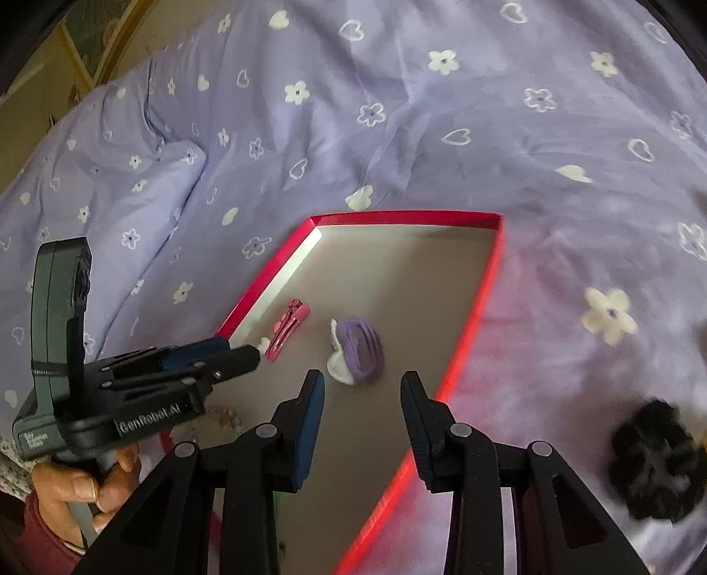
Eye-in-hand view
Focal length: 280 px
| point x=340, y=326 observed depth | 19.3 cm |
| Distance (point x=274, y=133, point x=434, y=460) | 51.3 cm |
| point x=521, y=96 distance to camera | 25.4 cm |
